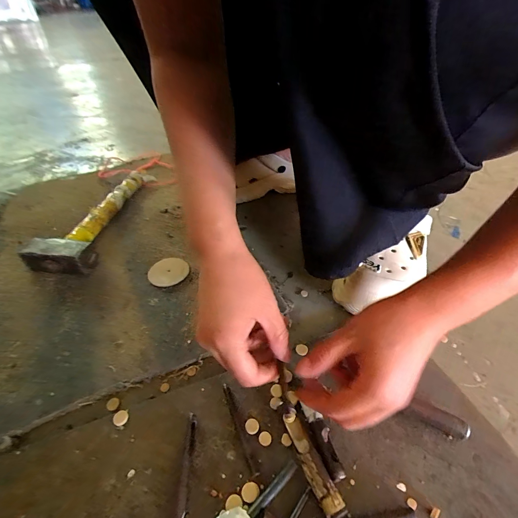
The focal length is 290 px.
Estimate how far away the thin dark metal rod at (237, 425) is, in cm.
28.2
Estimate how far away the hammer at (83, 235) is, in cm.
52.0
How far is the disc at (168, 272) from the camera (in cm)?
44.1
